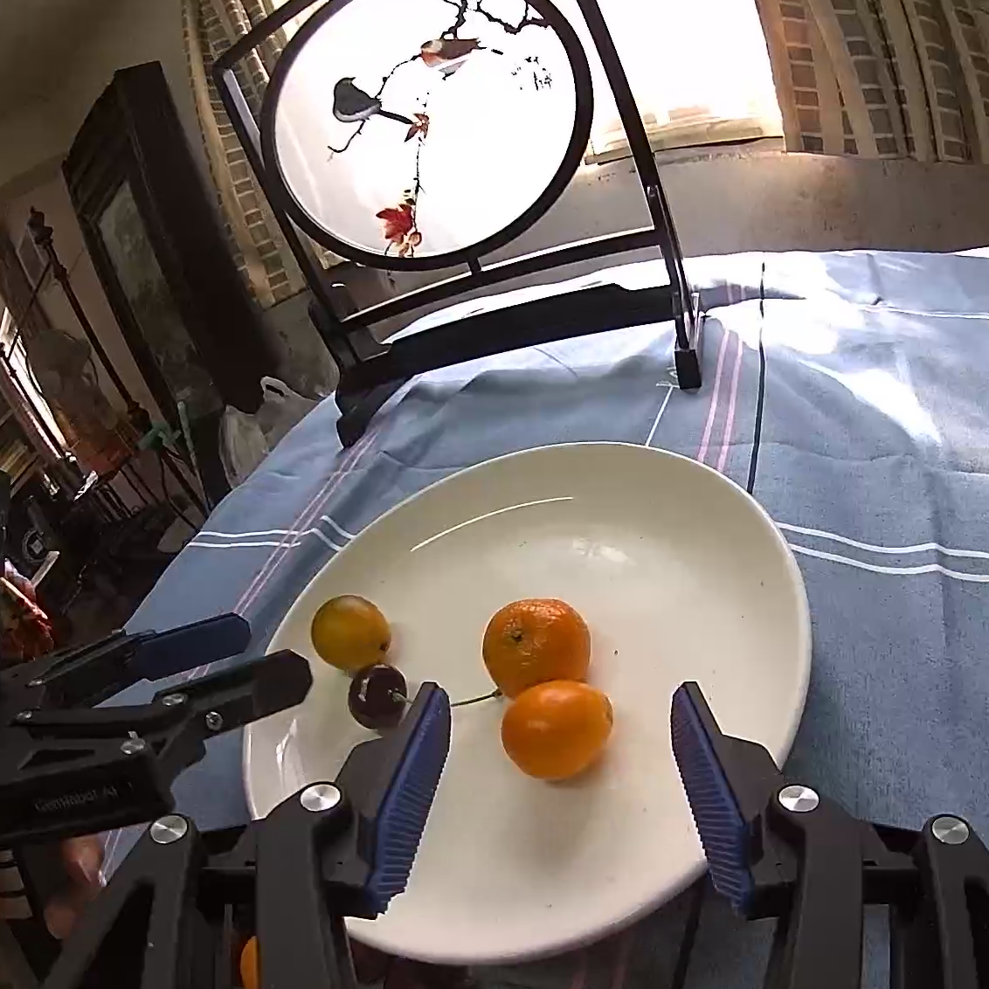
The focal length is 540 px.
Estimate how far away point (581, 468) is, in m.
0.28
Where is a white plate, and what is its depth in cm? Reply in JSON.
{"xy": [682, 577], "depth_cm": 23.3}
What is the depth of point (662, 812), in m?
0.16
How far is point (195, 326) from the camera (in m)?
1.20
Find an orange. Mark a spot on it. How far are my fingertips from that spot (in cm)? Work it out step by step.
Where the fingertips would meet: pixel (567, 707), depth ≈ 12.9 cm
Orange: pixel (556, 727), depth ≈ 17.3 cm
Forward = object depth - fingertip depth = 17.3 - 12.9 = 4.4 cm
Right of the fingertips ≈ -0.3 cm
Down from the fingertips ≈ 1.9 cm
Straight-line distance = √(forward² + right² + down²) = √(4.4² + (-0.3)² + 1.9²) = 4.8 cm
